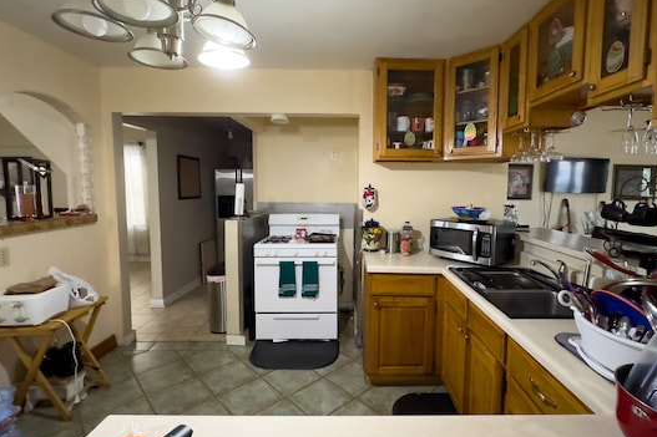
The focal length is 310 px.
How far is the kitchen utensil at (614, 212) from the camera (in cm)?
174.9
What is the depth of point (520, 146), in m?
2.102
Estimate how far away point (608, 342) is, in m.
0.907
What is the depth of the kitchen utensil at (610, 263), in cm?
121.2
